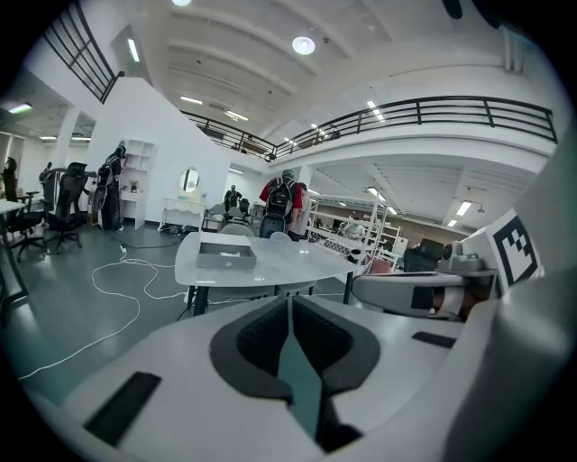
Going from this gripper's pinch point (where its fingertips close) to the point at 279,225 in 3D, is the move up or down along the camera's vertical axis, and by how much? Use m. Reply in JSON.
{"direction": "up", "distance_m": 0.125}

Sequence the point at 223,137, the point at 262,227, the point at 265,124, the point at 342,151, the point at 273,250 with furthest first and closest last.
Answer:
the point at 265,124
the point at 223,137
the point at 342,151
the point at 262,227
the point at 273,250

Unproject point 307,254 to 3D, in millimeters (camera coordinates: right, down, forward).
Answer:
(148, 184, 1045)

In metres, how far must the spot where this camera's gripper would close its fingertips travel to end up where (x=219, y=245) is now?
0.581

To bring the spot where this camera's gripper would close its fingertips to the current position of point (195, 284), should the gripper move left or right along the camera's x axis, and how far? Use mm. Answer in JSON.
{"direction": "left", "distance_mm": 298}

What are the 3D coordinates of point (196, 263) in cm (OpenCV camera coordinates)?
(-37.1, 13.1, 47.7)

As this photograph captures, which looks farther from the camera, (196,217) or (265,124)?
(265,124)

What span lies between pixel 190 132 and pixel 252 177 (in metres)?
3.641

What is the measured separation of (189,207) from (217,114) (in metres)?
6.168

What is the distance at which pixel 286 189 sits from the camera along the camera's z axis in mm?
1778

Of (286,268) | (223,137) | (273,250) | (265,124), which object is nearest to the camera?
(286,268)

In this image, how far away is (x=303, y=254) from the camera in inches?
39.26

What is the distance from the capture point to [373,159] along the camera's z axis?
83.23 inches

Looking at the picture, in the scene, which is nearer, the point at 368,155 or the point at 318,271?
the point at 318,271

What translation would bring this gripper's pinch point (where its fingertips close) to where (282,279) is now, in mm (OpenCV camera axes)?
(-34, 150, 438)

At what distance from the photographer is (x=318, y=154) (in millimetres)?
3039

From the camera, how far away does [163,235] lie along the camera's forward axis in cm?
216.0

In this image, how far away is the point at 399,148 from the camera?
1.606 metres

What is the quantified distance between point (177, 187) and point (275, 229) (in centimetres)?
278.5

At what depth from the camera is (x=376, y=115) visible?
2178mm

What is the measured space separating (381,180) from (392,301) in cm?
423.5

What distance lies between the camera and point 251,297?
2.668ft

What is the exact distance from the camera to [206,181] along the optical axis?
9.894 ft

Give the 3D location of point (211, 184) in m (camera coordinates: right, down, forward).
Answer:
(-1.978, -1.175, 3.115)

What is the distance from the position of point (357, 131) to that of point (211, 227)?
4301 millimetres

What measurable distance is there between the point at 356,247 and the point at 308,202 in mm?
1308
